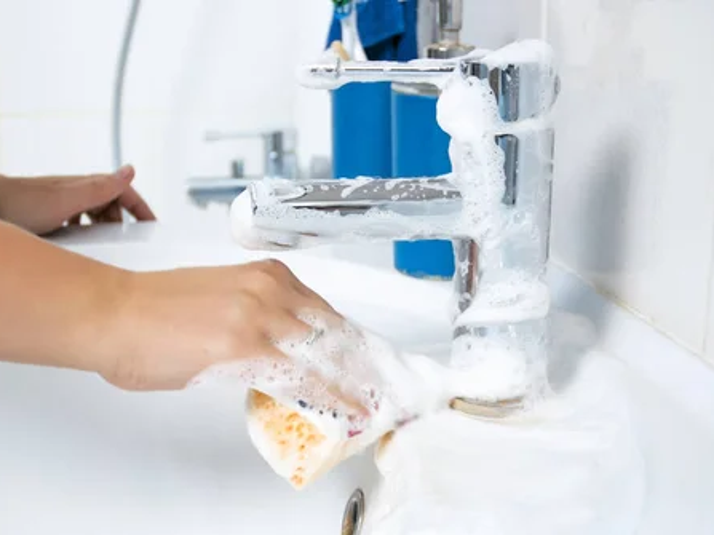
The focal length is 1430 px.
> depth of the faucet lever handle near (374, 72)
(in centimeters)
~70.7 cm
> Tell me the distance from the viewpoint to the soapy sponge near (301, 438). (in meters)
~0.674 m
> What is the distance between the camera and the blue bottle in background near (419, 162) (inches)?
~36.2 in
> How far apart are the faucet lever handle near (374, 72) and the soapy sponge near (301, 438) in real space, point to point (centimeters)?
~18.3 cm
